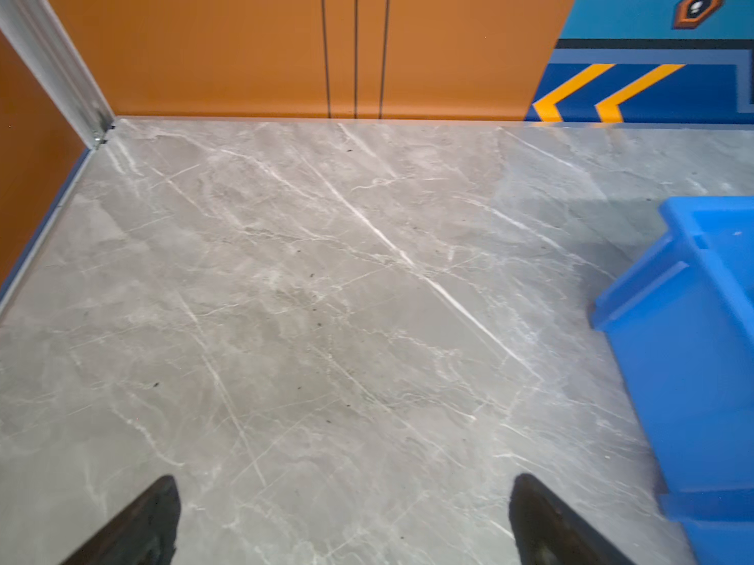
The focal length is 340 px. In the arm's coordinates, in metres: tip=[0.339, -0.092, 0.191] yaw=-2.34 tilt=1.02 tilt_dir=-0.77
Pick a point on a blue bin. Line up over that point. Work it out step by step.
Blue bin: at (721, 319)
Where the gripper would land: (345, 515)
Offset right in the image ~ 0.222 m
Offset up in the image ~ 0.090 m
Image right, in the arm's axes = (cos(yaw), sin(yaw)) = (cos(-2.34), sin(-2.34)) = (-0.696, -0.718)
Image up, in the arm's axes = (-sin(yaw), cos(yaw)) = (0.718, -0.696)
Move = offset right * image right + offset up * image up = 0.222 * (-0.696, -0.718) + 0.090 * (0.718, -0.696) = (-0.090, -0.222) m
Target = tip + move = (0.339, -0.092) + (-0.090, -0.222) = (0.249, -0.314) m
Length of the move = sqrt((-0.090)**2 + (-0.222)**2) = 0.240 m
Lined up already (within 0.02 m)? 0.240 >= 0.02, so no
